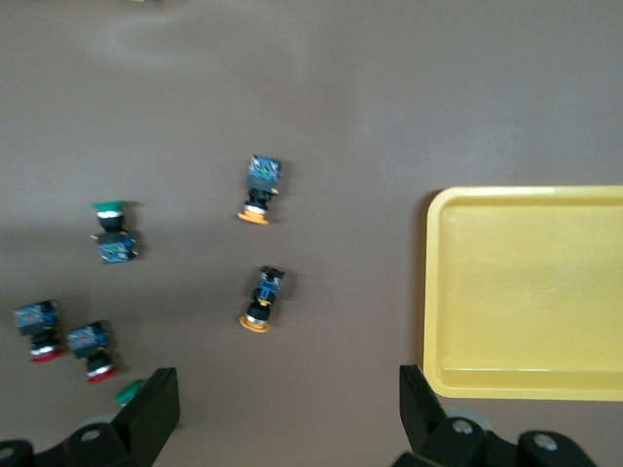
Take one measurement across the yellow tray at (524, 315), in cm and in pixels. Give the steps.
True size ≈ 26.2 cm
Edge pixels: (523, 187), (523, 398)
Size in the image = 398 − 187 = 211 px
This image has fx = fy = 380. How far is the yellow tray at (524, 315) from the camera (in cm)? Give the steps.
Distance from the camera = focal length × true size ÷ size in the image = 380 × 26.2 ÷ 211 = 47.2 cm
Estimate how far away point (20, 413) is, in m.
0.528
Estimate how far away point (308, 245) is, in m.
0.487
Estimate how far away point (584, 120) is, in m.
0.453
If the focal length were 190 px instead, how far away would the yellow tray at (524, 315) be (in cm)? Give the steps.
Distance from the camera = focal length × true size ÷ size in the image = 190 × 26.2 ÷ 211 = 23.6 cm
